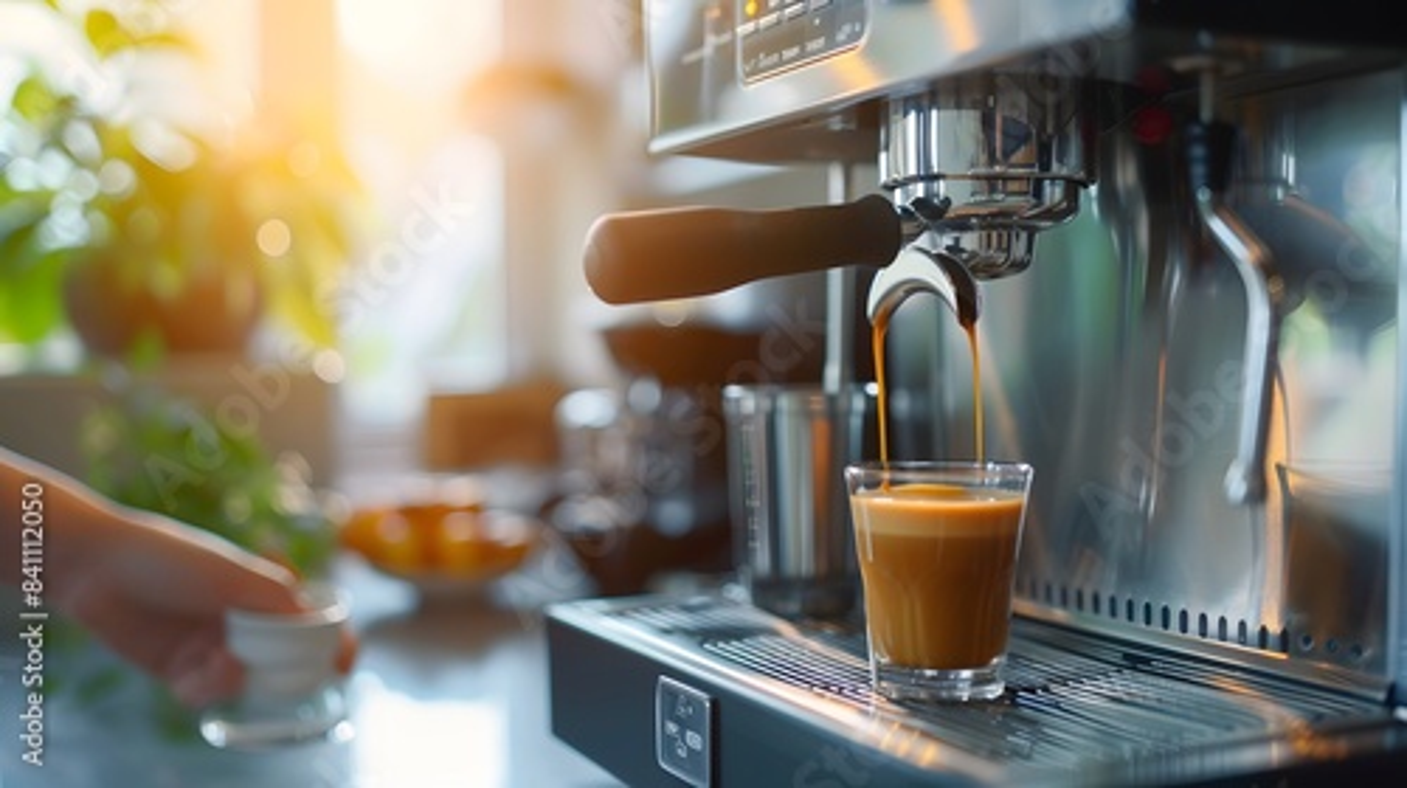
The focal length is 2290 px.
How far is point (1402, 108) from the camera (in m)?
0.712
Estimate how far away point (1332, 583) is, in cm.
74.0
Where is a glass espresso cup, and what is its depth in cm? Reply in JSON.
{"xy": [938, 572], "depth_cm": 74.8}
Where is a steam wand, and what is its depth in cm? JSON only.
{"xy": [1256, 280], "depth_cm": 76.1}
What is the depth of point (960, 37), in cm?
69.5
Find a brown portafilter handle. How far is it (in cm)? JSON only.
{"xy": [733, 246], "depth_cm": 74.8}
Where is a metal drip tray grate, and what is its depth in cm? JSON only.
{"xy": [1042, 690], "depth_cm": 75.9}
